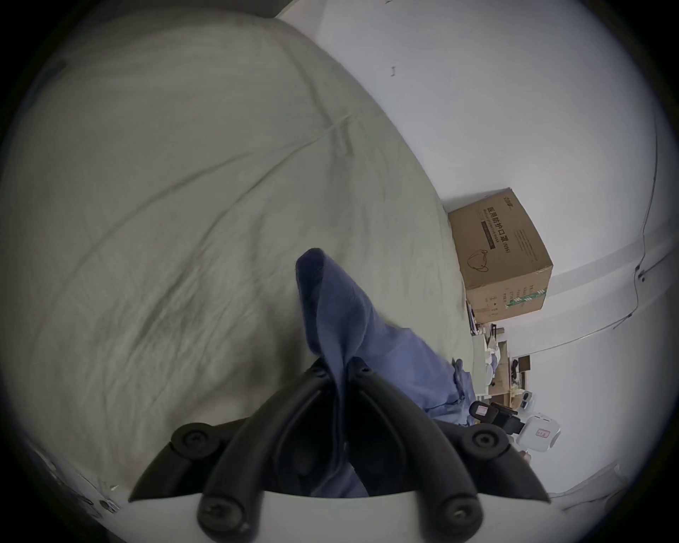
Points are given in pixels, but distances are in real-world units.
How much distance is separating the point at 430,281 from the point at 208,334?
1.415 feet

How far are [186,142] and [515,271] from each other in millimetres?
1135

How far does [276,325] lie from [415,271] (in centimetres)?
29.4

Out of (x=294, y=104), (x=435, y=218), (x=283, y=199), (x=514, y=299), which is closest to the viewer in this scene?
(x=283, y=199)

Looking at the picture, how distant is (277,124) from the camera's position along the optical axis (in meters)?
0.181

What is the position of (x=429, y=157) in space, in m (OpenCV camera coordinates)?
(0.492, -0.638, 0.924)

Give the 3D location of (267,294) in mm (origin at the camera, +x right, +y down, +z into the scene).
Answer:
(-50, 16, 134)

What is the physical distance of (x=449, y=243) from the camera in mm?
840

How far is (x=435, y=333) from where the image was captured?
14.78 inches

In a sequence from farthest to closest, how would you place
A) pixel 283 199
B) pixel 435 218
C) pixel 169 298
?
pixel 435 218 > pixel 283 199 > pixel 169 298

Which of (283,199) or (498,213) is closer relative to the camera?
(283,199)

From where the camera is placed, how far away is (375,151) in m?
0.395

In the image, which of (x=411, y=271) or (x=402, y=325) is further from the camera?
(x=411, y=271)

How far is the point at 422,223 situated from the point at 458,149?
756mm

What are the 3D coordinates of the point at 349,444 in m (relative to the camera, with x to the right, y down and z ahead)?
(0.005, 0.085, 0.075)

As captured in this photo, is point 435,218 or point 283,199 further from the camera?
point 435,218

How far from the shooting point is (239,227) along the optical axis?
12.8 centimetres

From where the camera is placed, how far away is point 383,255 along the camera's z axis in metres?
0.278

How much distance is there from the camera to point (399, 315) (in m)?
0.267

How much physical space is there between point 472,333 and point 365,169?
873mm

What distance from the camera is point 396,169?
48.2 centimetres

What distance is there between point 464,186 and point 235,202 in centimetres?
130.9

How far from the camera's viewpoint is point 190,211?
0.102m
